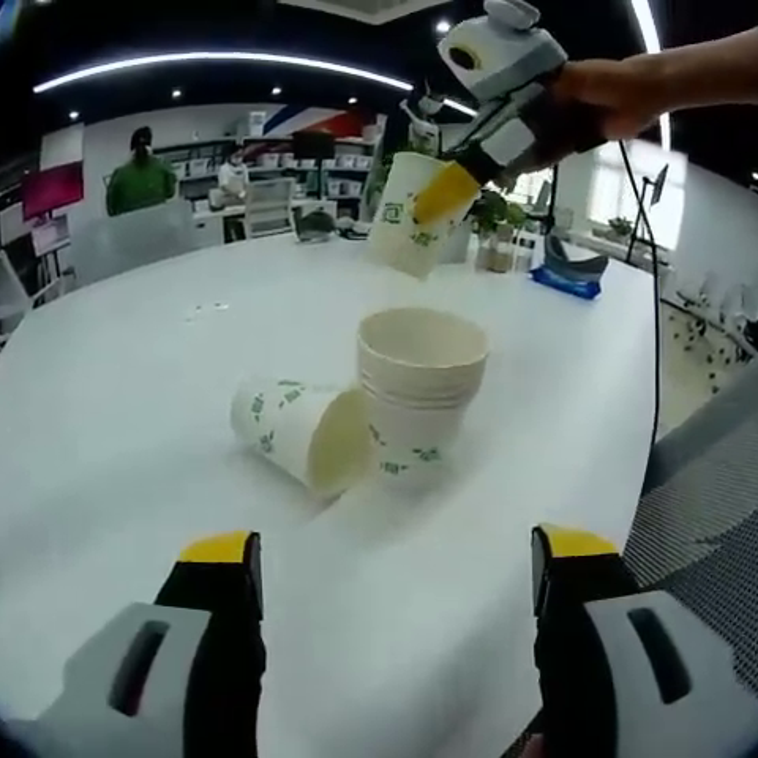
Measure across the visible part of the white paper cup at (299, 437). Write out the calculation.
True span ≈ 6.0 cm
Edges: (294, 478), (308, 384)
Span in the image = sqrt((308 - 294)^2 + (478 - 384)^2) = 95 px
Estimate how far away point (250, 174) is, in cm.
407.7
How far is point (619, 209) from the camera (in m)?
3.71
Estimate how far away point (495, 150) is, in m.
0.17
